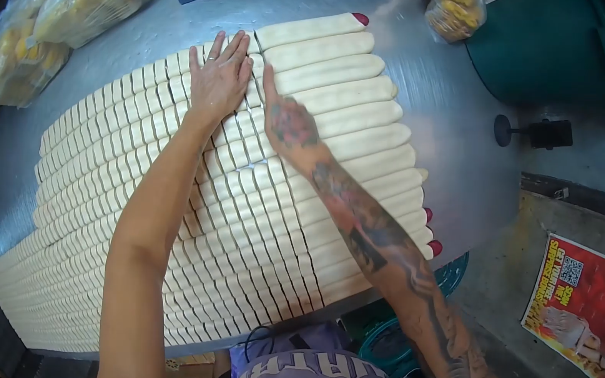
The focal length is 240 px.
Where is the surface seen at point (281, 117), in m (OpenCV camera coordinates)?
(-0.033, -0.111, 0.355)

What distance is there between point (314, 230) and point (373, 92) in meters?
0.314

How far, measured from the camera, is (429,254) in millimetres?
548

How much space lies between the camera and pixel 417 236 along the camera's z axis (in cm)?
53.3

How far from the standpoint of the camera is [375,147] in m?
0.466

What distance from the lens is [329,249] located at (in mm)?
496

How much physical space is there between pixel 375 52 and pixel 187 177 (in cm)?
47.1

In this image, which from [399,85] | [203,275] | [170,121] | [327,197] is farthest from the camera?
[399,85]

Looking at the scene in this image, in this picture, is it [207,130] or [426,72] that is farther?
[426,72]

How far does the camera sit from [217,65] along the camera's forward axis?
0.349 m

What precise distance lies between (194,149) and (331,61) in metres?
0.311

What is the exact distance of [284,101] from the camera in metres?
0.361

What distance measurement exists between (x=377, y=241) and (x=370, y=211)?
4.3 cm

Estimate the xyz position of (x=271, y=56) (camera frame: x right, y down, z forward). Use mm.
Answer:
(-59, -255, 402)

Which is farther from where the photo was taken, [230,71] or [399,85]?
[399,85]

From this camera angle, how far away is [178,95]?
37.2 cm

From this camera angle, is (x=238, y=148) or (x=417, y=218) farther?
(x=417, y=218)

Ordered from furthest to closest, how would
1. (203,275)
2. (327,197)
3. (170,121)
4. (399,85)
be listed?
(399,85) > (203,275) > (170,121) > (327,197)

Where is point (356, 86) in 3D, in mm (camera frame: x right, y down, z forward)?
(109, -211, 441)

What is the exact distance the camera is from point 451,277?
101.5cm

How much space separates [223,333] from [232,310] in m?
0.079

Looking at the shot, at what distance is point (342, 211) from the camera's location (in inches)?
12.36

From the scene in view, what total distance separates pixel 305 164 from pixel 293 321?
41.3 centimetres
